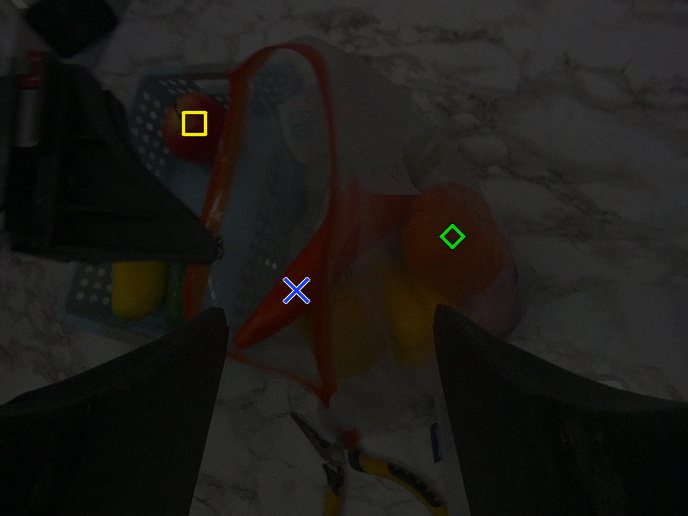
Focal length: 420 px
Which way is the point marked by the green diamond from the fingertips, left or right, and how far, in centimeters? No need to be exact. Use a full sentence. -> The left-right offset of the point marked by the green diamond with respect to the end effector is 7 centimetres right.
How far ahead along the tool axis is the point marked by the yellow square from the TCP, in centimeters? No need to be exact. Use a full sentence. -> In the pointing direction, the distance still to close between the jaws and the point marked by the yellow square is 32 centimetres.
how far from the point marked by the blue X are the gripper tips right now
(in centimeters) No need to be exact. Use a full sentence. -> The distance from the fingertips to the point marked by the blue X is 9 centimetres.
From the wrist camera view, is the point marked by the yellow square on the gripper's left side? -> yes
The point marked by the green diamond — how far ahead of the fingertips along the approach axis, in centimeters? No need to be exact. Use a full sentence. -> The approach depth from the fingertips to the point marked by the green diamond is about 10 centimetres.
